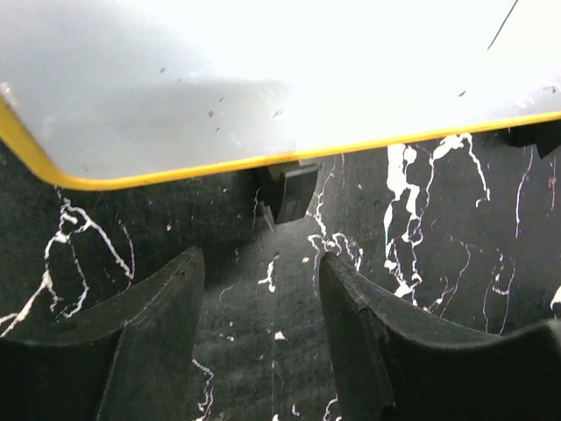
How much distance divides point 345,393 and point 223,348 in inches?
3.91

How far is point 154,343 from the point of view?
0.081 meters

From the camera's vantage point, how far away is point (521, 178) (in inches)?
8.77

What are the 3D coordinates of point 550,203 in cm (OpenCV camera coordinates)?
(16.7, -0.4, 23.9)

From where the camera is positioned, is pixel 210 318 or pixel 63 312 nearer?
pixel 63 312

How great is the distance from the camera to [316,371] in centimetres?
21.1

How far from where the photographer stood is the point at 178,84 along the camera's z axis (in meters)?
0.085

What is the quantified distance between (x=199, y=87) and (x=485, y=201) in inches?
7.43

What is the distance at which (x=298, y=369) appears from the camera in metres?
0.206

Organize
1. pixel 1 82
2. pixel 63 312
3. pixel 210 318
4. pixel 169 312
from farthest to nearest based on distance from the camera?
pixel 210 318 → pixel 63 312 → pixel 169 312 → pixel 1 82

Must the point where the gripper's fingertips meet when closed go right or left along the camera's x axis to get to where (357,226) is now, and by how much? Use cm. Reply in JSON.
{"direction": "right", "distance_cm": 4.7}

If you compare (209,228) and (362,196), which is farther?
(362,196)

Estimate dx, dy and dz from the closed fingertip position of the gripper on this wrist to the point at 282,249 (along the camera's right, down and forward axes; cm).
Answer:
(0.9, -0.1, 3.2)

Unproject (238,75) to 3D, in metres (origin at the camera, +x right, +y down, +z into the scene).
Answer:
(-0.010, -0.031, 0.088)

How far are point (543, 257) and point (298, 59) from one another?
0.242 metres

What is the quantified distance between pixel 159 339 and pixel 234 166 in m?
0.067

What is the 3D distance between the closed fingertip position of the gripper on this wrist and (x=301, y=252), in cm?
4.0

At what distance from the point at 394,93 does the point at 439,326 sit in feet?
0.230

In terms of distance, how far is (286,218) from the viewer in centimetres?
15.1

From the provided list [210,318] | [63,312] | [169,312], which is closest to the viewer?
[169,312]

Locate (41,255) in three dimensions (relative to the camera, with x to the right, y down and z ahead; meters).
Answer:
(-0.094, 0.018, 0.144)

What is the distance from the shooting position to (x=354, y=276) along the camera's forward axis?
116mm

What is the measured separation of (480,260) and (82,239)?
21.7 centimetres

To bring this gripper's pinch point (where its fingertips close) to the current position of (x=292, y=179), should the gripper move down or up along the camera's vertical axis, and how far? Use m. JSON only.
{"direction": "up", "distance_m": 0.030}

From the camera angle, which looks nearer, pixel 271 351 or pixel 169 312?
pixel 169 312

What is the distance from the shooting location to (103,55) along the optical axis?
72mm

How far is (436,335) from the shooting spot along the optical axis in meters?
0.068
